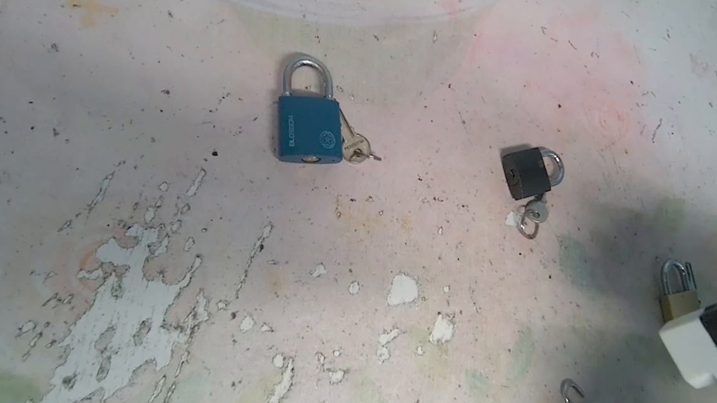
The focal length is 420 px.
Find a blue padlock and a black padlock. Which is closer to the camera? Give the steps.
Blue padlock: at (311, 123), depth ≈ 24.6 cm
Black padlock: at (526, 172), depth ≈ 29.8 cm
Comparison: 24.6 < 29.8
Closer: blue padlock
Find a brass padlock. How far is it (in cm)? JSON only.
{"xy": [679, 299], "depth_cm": 33.4}
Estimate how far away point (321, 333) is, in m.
0.240
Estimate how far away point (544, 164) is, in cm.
30.5
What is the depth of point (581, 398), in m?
0.294
